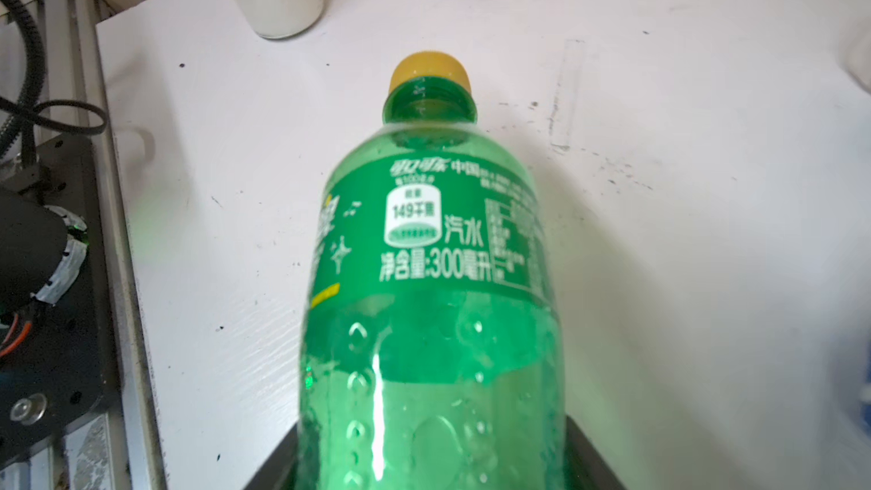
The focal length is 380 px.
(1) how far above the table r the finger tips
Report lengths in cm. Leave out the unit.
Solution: 9.2
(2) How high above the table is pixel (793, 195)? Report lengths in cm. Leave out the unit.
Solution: 0.0
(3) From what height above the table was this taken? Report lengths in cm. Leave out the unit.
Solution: 19.8
